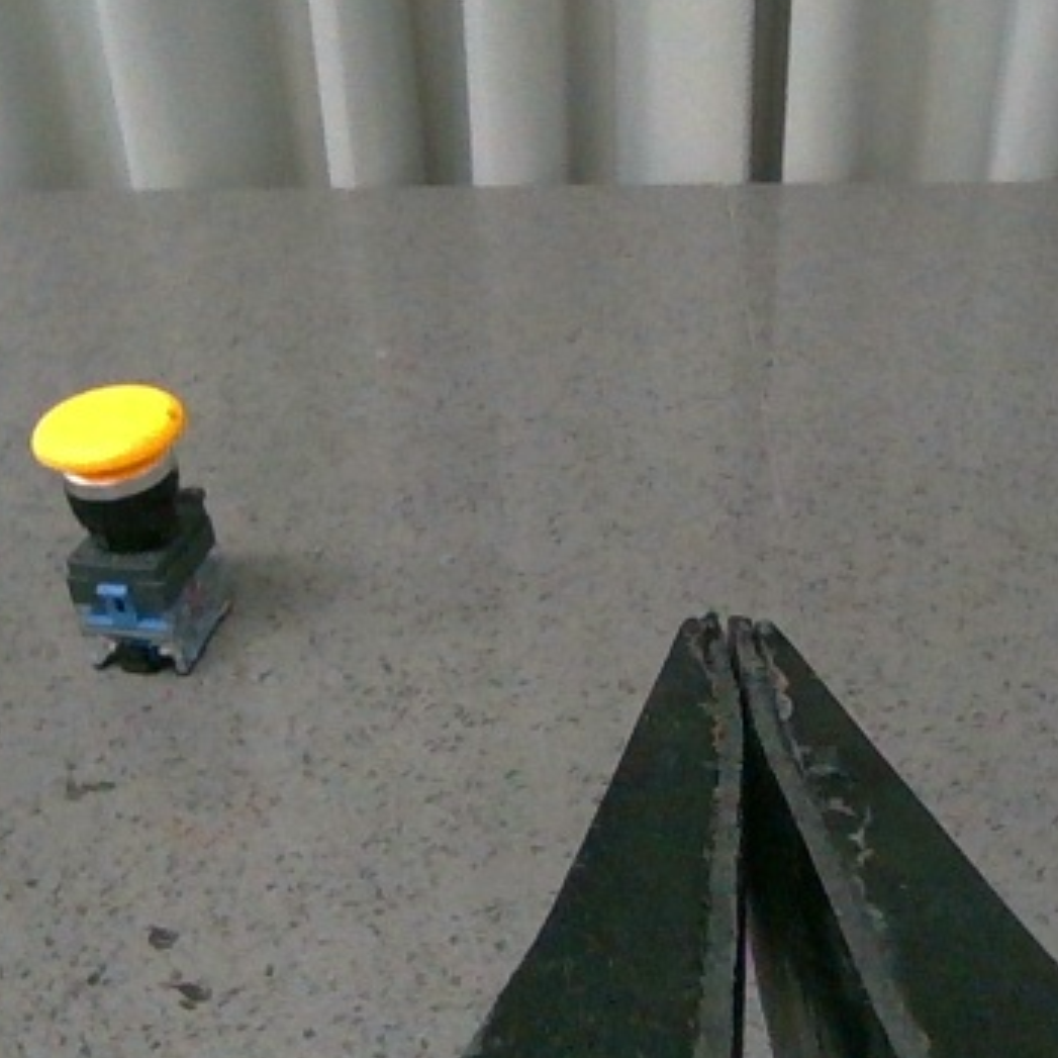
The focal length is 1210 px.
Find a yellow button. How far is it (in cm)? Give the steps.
Position in the image: (110, 431)
Endpoints: (34, 431), (180, 431)
Size in pixels = 180 - 34 = 146 px
Physical size: about 3.7 cm
Depth = focal length * physical size / size in pixels = 1210 * 3.7 / 146 = 30.7 cm
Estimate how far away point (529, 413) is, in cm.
46.1
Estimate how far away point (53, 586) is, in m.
0.375
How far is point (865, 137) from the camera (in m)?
0.689
